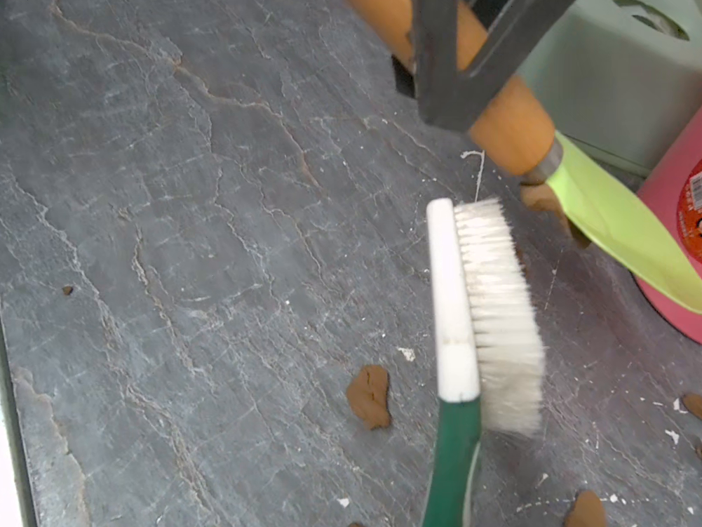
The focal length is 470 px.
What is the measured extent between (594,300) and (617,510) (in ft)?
0.474

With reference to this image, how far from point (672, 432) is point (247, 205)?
32.6 centimetres

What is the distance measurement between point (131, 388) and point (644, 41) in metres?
0.412

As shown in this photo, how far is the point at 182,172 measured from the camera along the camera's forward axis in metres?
0.336

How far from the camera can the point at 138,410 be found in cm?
25.3

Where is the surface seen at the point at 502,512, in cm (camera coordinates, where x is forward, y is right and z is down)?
(24.5, 8.6, 13.3)

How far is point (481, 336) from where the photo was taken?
0.117 m

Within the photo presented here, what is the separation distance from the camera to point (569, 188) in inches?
6.32

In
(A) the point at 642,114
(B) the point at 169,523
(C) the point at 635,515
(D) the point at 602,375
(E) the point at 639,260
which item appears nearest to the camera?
(E) the point at 639,260

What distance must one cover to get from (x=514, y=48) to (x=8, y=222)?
0.932 feet

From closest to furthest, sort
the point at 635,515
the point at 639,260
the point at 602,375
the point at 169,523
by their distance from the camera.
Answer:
the point at 639,260, the point at 169,523, the point at 635,515, the point at 602,375

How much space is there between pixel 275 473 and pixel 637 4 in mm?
450

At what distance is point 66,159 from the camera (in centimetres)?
32.7

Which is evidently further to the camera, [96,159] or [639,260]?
[96,159]

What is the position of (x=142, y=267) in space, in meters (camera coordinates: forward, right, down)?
(0.295, -0.113, 0.005)

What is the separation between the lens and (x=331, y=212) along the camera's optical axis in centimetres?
33.8

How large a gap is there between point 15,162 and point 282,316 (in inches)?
6.75

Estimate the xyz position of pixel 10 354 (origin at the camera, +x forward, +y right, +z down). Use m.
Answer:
(0.260, -0.160, 0.044)

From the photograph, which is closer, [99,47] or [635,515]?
[635,515]

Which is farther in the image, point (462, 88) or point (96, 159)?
point (96, 159)

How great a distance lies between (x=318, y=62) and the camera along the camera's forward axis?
41.7 cm

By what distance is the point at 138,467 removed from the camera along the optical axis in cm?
23.9

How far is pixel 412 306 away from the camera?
0.307 m
